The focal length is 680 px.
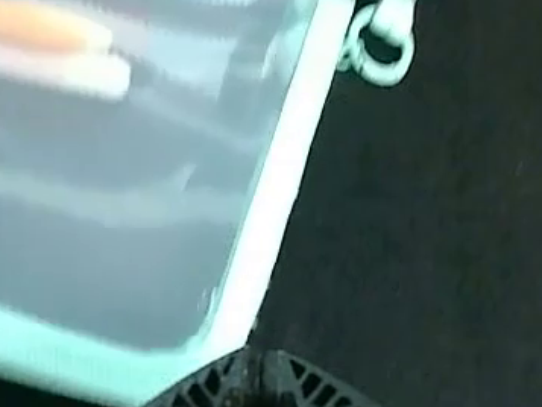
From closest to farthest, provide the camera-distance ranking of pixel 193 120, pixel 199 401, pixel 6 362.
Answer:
1. pixel 199 401
2. pixel 6 362
3. pixel 193 120

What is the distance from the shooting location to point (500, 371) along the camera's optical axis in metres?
0.18

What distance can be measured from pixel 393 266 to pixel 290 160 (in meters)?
0.04

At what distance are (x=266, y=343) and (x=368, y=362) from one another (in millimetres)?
27

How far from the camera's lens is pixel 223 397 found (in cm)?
11.6

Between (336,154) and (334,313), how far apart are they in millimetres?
48

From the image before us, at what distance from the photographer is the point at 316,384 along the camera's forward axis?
12.0cm

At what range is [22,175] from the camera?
0.18 metres

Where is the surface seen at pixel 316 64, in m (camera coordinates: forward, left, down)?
(0.209, -0.014, -0.041)

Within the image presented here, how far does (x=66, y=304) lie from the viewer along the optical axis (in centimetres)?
16.8

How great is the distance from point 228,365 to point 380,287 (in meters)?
0.07

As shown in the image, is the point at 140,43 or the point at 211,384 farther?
the point at 140,43

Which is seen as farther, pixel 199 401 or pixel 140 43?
pixel 140 43

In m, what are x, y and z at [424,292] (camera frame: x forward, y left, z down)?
(0.185, -0.042, 0.024)

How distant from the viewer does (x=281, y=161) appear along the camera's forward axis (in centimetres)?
19.2

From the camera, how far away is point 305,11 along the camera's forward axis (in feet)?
0.72

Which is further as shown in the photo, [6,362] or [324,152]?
[324,152]

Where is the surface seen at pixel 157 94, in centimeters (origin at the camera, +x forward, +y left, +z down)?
(19.9, 3.2, -3.0)

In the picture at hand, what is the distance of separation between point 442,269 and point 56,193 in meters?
0.10

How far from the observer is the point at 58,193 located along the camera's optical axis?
0.593ft

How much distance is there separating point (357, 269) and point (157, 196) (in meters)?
0.06

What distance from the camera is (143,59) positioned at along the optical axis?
20.3 cm

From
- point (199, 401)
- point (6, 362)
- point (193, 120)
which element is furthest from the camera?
point (193, 120)
